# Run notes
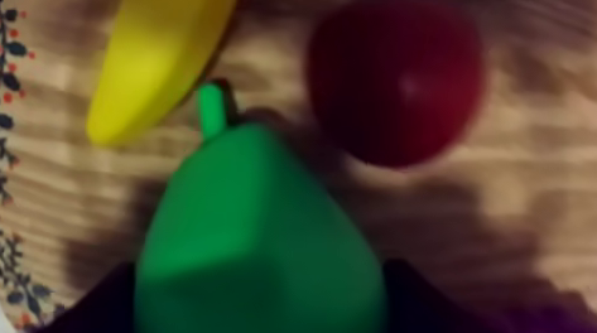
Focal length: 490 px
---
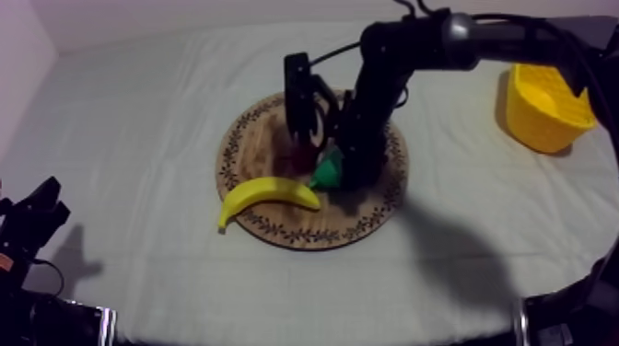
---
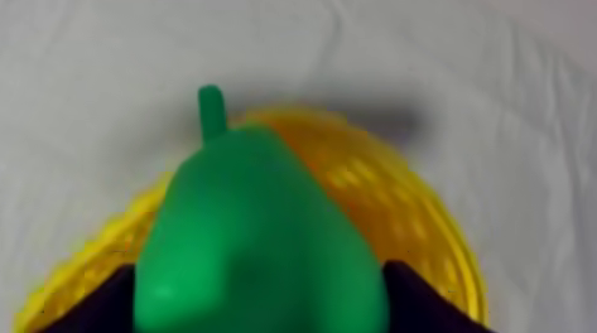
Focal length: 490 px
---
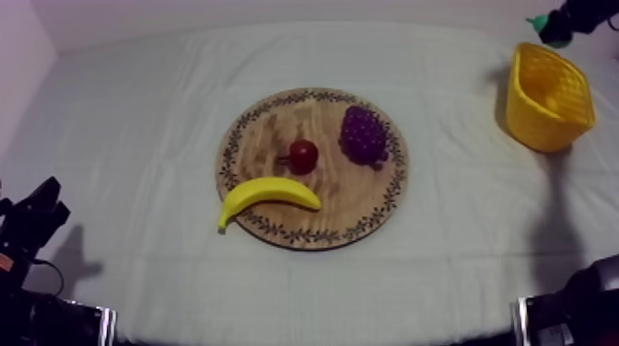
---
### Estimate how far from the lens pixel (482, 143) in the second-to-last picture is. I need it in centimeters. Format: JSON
{"estimate_cm": 33.5}

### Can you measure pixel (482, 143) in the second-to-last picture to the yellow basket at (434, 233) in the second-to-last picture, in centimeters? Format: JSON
{"estimate_cm": 13.7}

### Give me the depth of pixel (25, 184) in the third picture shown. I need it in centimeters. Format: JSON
{"estimate_cm": 27.8}

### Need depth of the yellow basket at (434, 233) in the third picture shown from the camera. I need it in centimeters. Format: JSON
{"estimate_cm": 22.7}

